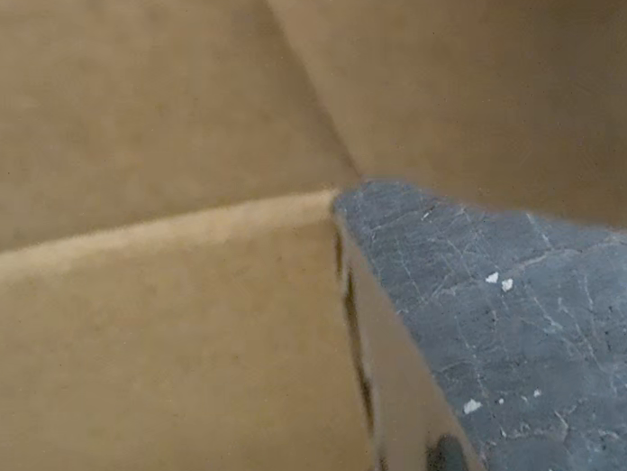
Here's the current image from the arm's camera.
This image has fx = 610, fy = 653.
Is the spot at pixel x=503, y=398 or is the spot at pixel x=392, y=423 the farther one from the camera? the spot at pixel x=503, y=398
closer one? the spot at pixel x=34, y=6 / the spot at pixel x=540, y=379 the spot at pixel x=34, y=6
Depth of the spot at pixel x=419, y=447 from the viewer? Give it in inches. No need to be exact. about 3 inches
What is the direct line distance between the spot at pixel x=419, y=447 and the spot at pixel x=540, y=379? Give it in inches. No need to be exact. about 7 inches
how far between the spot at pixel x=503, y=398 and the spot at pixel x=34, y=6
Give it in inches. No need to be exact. about 9 inches
